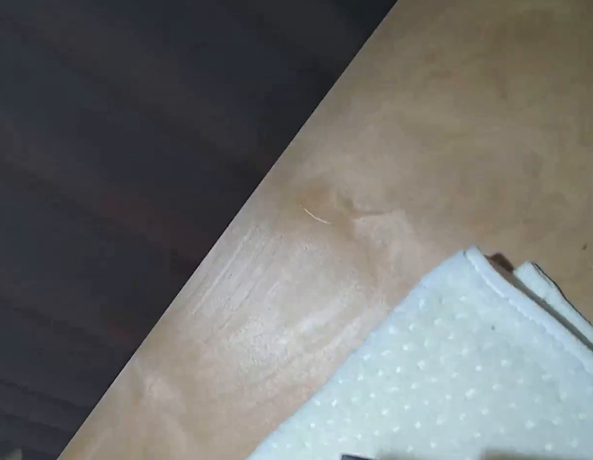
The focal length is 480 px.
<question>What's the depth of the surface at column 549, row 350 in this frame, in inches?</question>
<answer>6.8</answer>
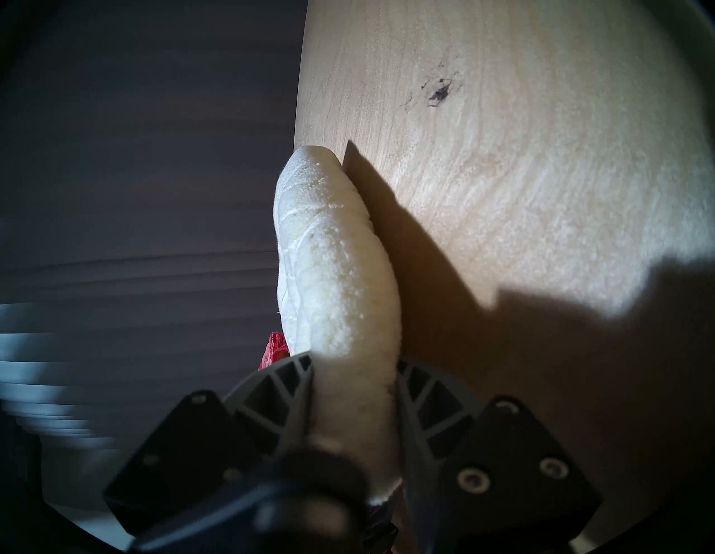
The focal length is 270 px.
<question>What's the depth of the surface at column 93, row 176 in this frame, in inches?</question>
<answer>26.5</answer>
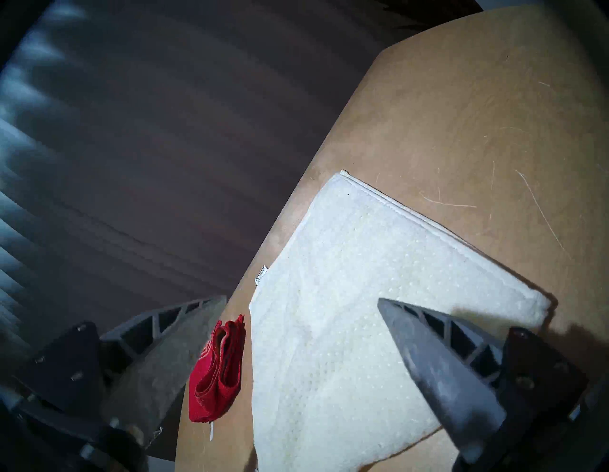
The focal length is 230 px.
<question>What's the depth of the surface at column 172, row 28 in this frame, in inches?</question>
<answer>29.7</answer>
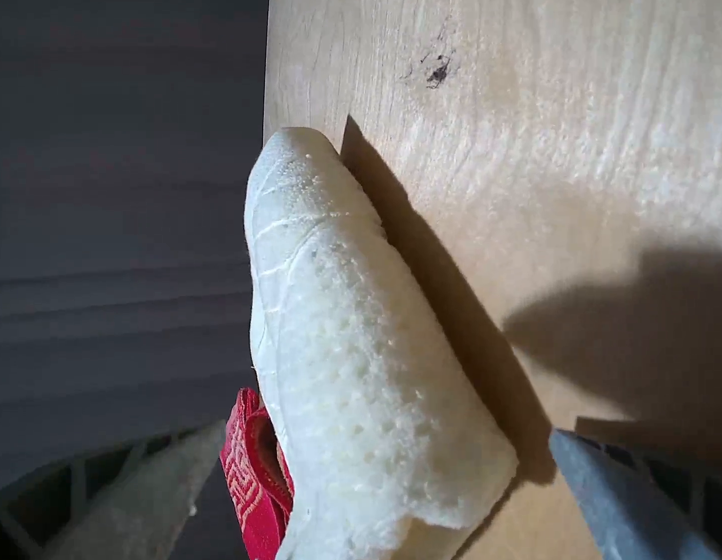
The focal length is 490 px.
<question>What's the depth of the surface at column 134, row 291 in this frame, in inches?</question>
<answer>42.6</answer>
